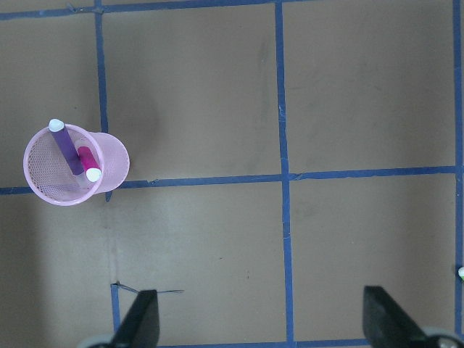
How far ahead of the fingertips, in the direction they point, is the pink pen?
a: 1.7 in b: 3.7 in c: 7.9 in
c
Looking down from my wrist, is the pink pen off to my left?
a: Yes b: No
a
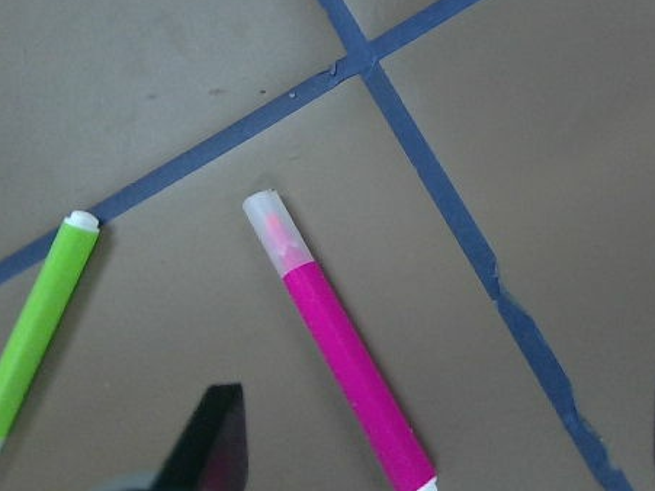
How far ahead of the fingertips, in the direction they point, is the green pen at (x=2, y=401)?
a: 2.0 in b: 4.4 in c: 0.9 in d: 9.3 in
b
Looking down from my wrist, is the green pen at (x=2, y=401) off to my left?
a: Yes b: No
a
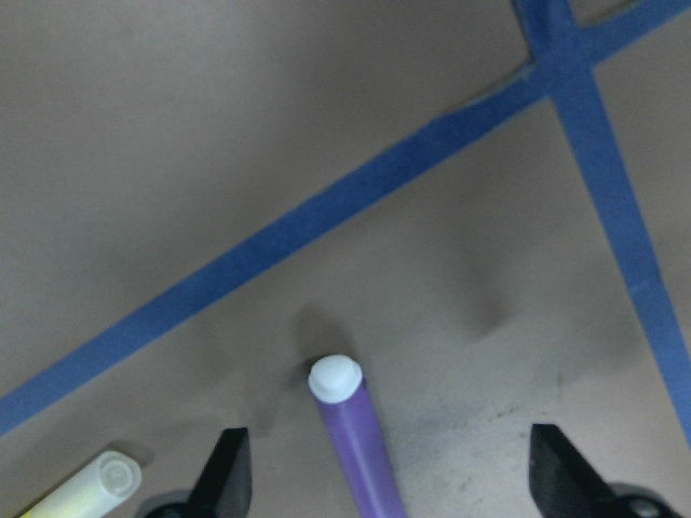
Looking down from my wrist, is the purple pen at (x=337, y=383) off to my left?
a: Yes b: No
a
